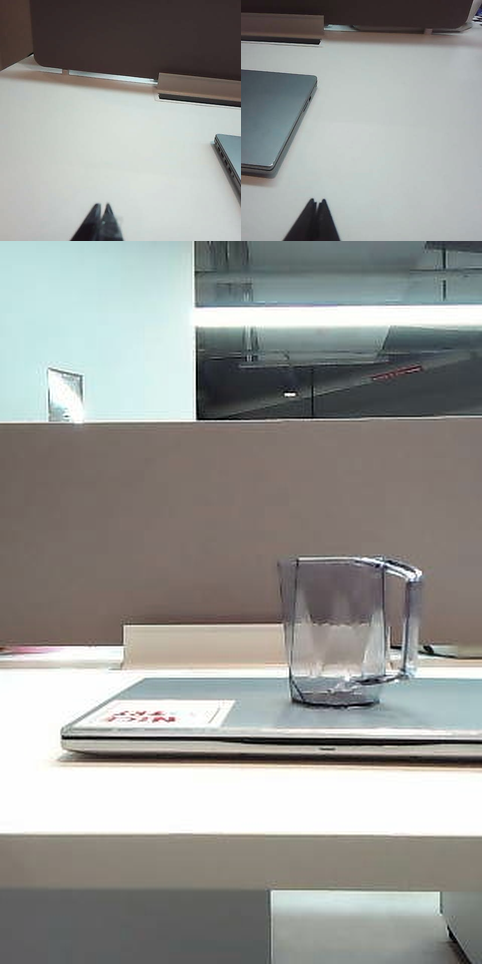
- Distance from the end of the fingers to the laptop at column 257, row 118, please.
- 9.8 in
